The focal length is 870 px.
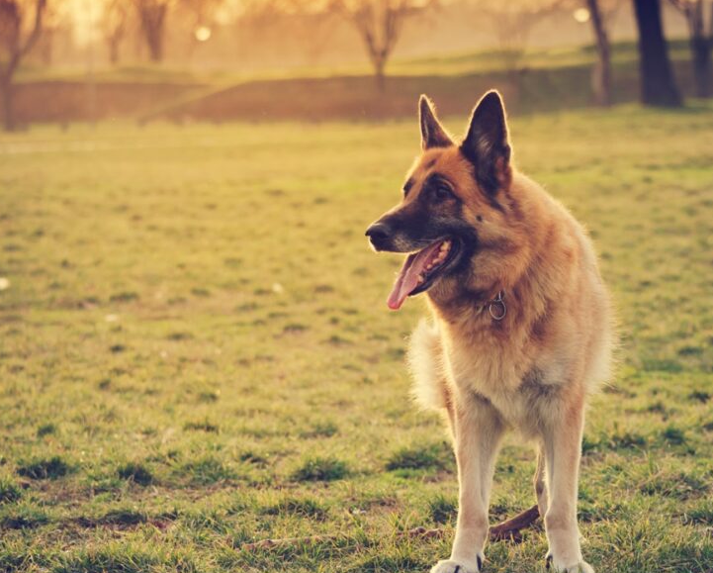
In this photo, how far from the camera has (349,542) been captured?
15.8 ft

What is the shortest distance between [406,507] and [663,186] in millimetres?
14616

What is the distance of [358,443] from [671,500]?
2.33m

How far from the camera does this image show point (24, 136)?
45898 mm

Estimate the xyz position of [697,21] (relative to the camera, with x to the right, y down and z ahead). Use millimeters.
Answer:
(19385, -15061, 49605)

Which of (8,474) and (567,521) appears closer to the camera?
(567,521)

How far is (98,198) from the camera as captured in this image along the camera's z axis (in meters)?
20.3

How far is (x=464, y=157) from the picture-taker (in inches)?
179

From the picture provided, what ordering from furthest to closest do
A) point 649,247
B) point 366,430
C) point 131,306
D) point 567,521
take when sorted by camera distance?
point 649,247 > point 131,306 > point 366,430 > point 567,521

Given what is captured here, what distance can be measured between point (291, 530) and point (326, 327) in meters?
5.75

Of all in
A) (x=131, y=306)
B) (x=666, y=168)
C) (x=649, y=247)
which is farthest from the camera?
(x=666, y=168)

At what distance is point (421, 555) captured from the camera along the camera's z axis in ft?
15.3

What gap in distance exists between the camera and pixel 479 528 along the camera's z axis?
4.51 metres

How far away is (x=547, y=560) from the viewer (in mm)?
4501

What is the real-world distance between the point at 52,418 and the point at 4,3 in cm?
5417

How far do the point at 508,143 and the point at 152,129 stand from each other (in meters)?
46.4

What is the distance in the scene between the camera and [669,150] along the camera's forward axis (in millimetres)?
22409

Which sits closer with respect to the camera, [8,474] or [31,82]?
[8,474]

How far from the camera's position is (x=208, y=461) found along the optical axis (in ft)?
20.3

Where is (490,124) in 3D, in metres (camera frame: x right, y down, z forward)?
(0.68, -0.83, 4.44)

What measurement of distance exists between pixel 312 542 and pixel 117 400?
3.52 m

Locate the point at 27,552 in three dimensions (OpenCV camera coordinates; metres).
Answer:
(-1.78, 1.44, 4.68)
